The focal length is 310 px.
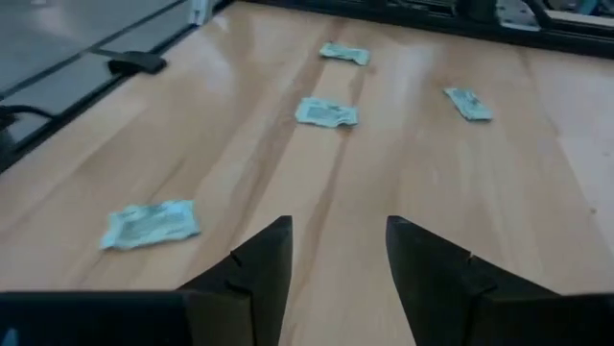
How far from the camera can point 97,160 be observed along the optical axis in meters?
0.231

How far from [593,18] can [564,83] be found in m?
0.208

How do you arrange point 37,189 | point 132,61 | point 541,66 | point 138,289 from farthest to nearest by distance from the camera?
point 541,66
point 132,61
point 37,189
point 138,289

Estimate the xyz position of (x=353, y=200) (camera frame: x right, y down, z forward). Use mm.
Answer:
(32, 18, 220)

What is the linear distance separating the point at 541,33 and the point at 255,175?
16.97 inches

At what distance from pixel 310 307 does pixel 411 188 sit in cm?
11.5

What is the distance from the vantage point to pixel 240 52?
36.2 centimetres

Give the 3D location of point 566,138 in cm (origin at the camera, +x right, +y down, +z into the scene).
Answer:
(23.7, -3.3, 28.4)

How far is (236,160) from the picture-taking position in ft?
0.785

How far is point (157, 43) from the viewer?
1.187ft

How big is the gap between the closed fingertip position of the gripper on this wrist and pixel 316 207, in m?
0.104

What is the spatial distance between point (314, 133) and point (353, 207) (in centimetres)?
8.3

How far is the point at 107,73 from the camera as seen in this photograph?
0.316 meters

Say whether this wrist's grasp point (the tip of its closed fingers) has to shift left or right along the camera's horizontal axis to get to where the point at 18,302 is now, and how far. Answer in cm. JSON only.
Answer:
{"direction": "left", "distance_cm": 4.4}

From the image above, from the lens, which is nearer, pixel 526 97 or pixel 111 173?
pixel 111 173

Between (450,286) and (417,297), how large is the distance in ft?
0.058

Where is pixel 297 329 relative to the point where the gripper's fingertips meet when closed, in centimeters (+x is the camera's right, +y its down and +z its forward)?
(-1.6, 6.0, 4.9)

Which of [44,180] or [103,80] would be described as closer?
[44,180]

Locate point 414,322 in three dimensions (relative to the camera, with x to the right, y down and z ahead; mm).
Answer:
(29, 40, 85)

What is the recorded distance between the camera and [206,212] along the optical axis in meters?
0.205

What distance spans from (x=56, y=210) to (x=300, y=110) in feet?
0.645

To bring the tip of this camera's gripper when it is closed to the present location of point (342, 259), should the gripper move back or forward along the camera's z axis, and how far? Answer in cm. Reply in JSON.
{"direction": "forward", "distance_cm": 7.8}

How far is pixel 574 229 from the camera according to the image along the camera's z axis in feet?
0.698

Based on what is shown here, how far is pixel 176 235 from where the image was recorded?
189mm

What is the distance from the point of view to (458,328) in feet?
0.212

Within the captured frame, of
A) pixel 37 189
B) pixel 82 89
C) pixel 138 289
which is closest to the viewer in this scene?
pixel 138 289

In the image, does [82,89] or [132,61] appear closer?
[82,89]
